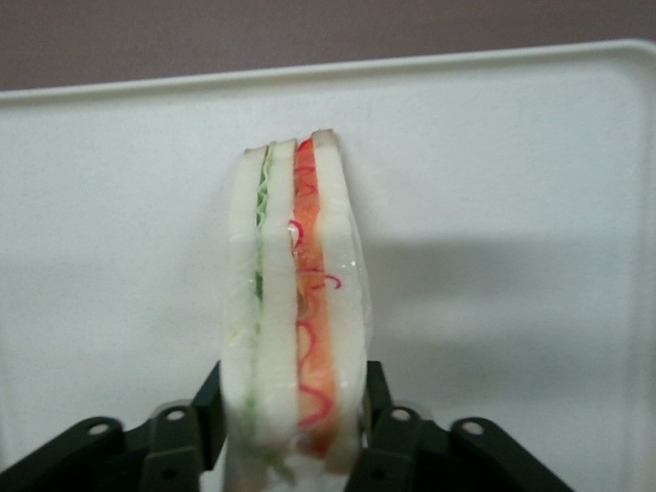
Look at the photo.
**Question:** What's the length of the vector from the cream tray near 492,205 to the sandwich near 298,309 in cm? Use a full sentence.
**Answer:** The Euclidean distance from the cream tray near 492,205 to the sandwich near 298,309 measures 12.1cm.

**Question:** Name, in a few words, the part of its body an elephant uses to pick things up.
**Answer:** Its trunk

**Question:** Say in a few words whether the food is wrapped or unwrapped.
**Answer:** Wrapped in clear plastic

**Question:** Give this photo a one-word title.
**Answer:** Sandwich

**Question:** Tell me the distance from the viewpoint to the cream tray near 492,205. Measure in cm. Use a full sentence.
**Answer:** Measured from the camera, the cream tray near 492,205 is 19.9cm away.

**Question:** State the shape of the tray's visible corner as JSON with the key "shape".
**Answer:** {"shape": "rounded"}

